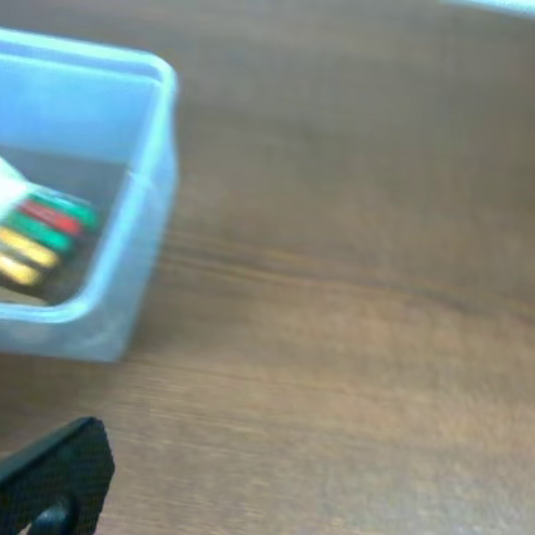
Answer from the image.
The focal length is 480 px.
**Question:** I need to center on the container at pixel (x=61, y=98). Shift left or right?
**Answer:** left

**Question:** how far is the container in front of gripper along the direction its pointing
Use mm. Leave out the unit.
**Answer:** 276

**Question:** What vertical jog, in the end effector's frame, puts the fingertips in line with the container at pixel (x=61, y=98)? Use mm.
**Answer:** up by 39

